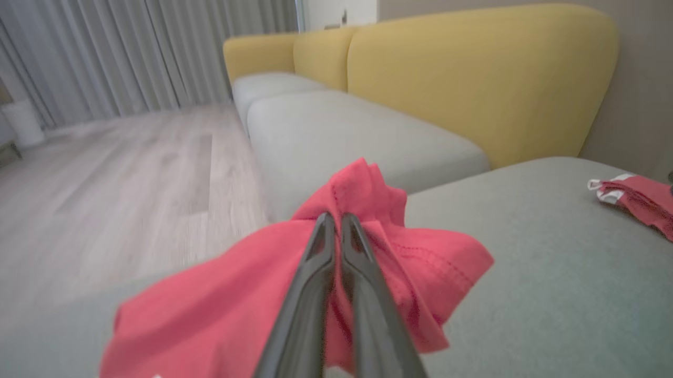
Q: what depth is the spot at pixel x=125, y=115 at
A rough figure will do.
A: 2.77 metres from the camera.
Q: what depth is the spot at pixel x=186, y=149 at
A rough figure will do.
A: 1.75 metres from the camera.
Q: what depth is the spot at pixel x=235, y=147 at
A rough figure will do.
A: 1.74 metres from the camera.
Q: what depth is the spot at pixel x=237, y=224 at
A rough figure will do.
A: 1.01 metres from the camera.
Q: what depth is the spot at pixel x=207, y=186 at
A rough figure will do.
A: 1.29 metres from the camera.
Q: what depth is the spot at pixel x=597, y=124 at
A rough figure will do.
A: 0.72 metres from the camera.
